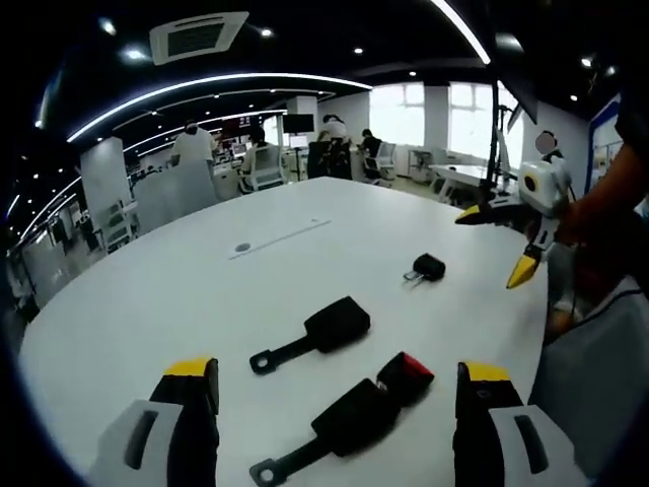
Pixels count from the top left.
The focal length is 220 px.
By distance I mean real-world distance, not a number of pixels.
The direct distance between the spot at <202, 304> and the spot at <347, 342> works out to 25.1cm.
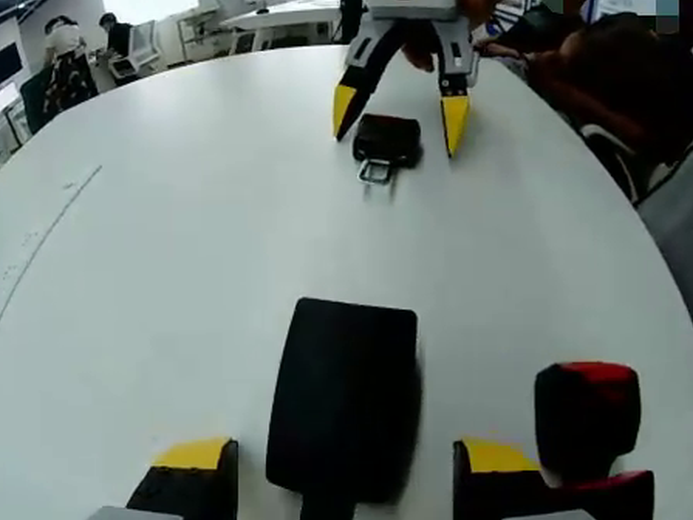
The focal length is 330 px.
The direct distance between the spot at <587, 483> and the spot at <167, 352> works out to 20.4cm.
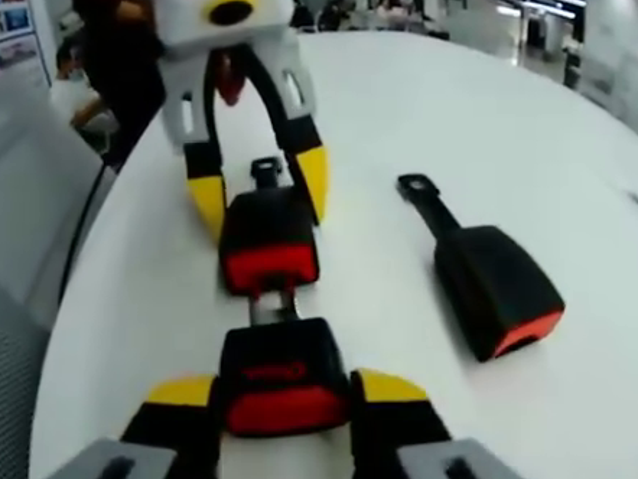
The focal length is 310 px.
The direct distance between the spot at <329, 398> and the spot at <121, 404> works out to 10.2cm.
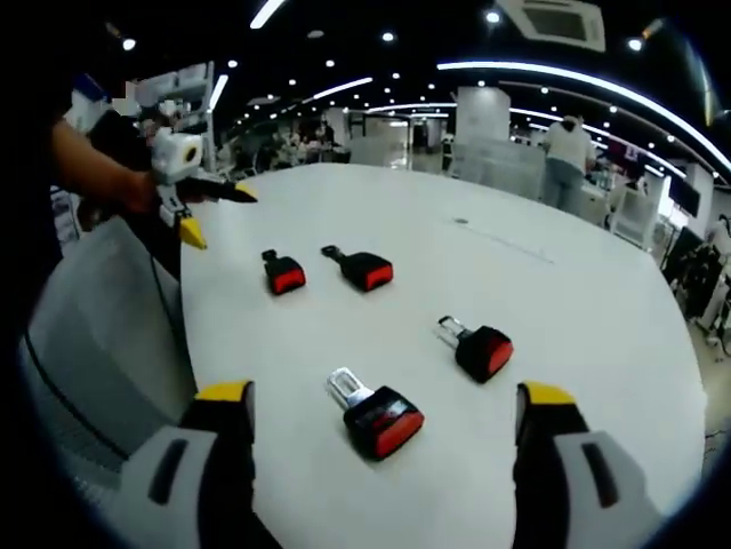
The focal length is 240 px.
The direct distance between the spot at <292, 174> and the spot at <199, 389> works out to 141.8cm.
